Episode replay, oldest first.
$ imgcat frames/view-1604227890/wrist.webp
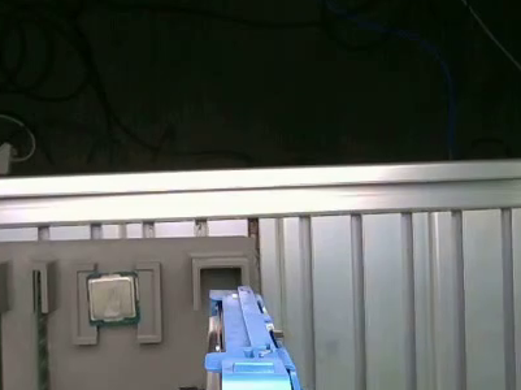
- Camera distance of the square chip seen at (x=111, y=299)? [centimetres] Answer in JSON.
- {"estimate_cm": 36.0}
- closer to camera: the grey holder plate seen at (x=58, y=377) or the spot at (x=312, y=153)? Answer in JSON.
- {"estimate": "grey holder plate seen at (x=58, y=377)"}
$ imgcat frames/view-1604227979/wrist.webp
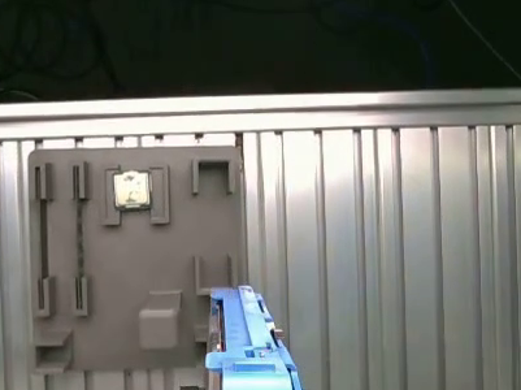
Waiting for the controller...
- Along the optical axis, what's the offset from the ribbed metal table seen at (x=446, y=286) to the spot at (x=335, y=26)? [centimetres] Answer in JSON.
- {"estimate_cm": 86.2}
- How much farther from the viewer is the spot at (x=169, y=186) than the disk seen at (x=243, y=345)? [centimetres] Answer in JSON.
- {"estimate_cm": 33.6}
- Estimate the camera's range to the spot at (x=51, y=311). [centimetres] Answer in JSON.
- {"estimate_cm": 46.7}
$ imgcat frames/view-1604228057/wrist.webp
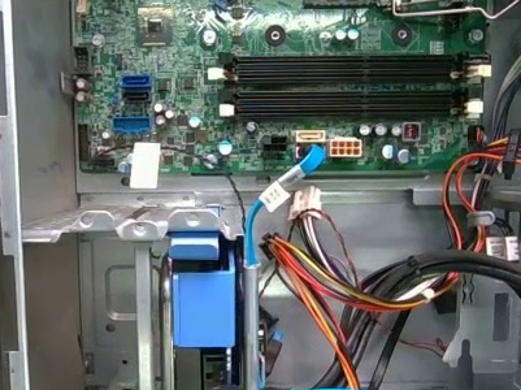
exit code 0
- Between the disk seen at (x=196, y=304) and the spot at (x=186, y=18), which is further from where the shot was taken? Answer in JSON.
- {"estimate": "spot at (x=186, y=18)"}
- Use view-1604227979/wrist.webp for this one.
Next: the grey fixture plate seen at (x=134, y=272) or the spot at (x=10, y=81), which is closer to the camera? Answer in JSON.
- {"estimate": "grey fixture plate seen at (x=134, y=272)"}
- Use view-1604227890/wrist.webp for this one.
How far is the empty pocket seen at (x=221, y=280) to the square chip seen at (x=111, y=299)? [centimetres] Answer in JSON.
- {"estimate_cm": 8.1}
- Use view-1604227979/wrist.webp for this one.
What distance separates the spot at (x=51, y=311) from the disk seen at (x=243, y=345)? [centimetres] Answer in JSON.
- {"estimate_cm": 36.4}
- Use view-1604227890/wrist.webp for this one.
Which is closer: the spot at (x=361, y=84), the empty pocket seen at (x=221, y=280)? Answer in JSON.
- {"estimate": "empty pocket seen at (x=221, y=280)"}
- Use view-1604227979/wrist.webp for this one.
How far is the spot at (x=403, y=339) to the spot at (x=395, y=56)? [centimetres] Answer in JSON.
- {"estimate_cm": 105.5}
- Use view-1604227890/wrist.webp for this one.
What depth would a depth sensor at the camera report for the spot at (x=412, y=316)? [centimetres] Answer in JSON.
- {"estimate_cm": 41.0}
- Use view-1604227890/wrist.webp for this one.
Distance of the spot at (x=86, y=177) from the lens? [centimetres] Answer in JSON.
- {"estimate_cm": 38.0}
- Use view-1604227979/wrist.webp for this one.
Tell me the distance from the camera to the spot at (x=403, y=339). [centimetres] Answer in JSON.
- {"estimate_cm": 53.7}
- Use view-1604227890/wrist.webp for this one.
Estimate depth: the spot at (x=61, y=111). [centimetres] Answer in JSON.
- {"estimate_cm": 118.2}
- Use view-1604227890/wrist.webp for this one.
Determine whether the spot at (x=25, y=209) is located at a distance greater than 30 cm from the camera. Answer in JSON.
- {"estimate": true}
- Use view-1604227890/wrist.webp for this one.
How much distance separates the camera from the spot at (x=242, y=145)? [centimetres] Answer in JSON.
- {"estimate_cm": 123.5}
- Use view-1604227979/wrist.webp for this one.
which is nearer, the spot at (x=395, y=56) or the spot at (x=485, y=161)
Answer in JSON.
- {"estimate": "spot at (x=485, y=161)"}
